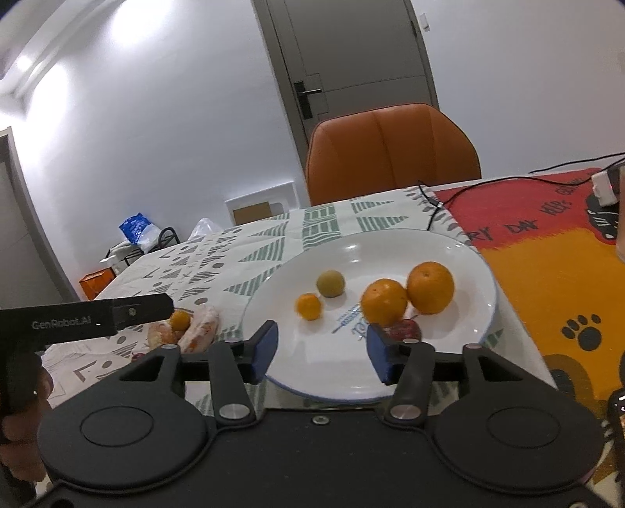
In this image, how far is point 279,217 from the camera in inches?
22.19

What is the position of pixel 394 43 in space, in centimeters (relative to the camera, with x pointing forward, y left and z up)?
(130.6, -42.6, 123.9)

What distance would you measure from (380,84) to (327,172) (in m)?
1.107

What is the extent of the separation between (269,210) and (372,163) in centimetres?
112.7

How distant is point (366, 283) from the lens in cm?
28.9

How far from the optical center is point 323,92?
147.5 cm

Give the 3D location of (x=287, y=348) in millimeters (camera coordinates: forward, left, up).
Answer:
(229, 27, -74)

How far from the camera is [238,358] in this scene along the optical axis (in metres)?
0.092

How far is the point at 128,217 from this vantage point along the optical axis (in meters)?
1.858

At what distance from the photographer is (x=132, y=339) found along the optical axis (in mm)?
315

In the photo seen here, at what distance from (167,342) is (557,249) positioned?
17.89 inches

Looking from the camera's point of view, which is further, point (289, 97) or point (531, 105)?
point (289, 97)

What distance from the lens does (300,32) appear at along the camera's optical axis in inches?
51.16

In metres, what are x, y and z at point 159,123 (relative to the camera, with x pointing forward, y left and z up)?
(1.548, 1.051, 0.881)

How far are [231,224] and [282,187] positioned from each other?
0.430 metres

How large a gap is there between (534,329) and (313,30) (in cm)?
176.6

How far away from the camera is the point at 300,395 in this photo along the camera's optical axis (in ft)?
0.510

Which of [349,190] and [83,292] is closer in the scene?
[349,190]

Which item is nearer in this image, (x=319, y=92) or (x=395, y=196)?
(x=395, y=196)

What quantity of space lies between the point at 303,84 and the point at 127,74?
1251 millimetres

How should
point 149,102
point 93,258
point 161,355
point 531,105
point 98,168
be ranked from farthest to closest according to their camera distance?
point 93,258
point 98,168
point 149,102
point 531,105
point 161,355

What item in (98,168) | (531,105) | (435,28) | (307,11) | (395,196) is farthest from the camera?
(98,168)

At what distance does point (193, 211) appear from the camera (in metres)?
1.835
